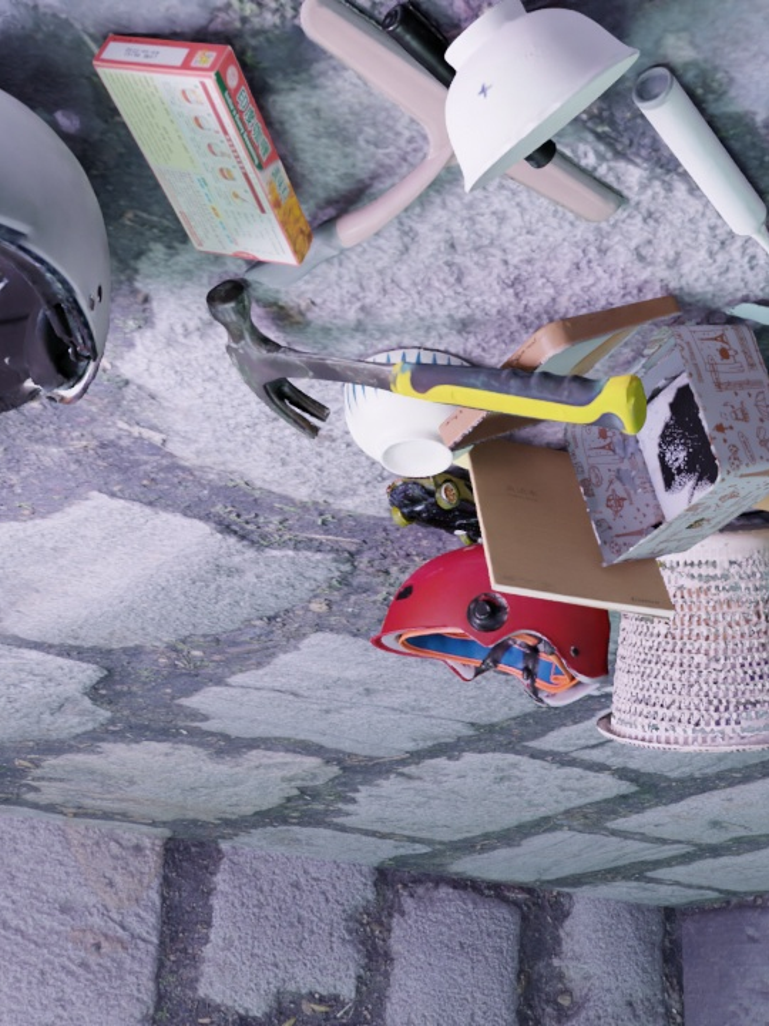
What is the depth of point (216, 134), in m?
0.762
